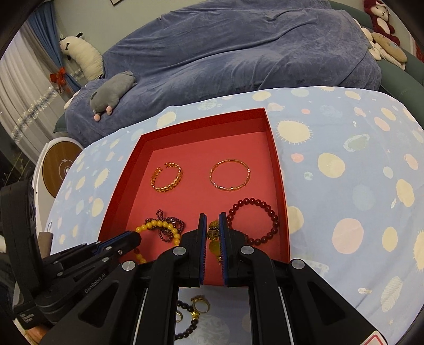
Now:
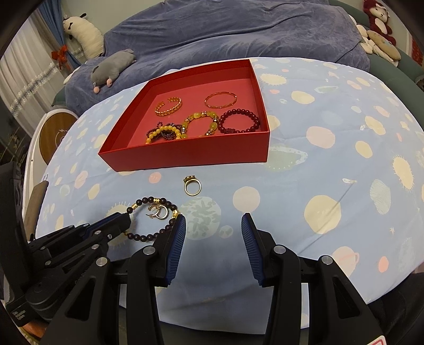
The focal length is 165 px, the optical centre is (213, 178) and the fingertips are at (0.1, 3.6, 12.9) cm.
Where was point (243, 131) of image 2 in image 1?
[258, 241]
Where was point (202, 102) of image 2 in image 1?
[207, 175]
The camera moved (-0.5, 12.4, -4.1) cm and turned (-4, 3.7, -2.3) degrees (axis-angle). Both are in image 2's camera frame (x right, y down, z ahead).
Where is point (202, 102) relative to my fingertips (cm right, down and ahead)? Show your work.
Same point in image 1: (207, 175)
Lens distortion: too large to triangulate
Estimated depth: about 29.6 cm
Right of the camera: about -2.0 cm
Down from the camera: about -14.9 cm
From the fingertips = (right, down, depth) - fingertips = (-2.0, -14.9, 29.6) - (0.1, 3.6, 12.9) = (-2.1, -18.5, 16.7) cm
Between the fingers? no
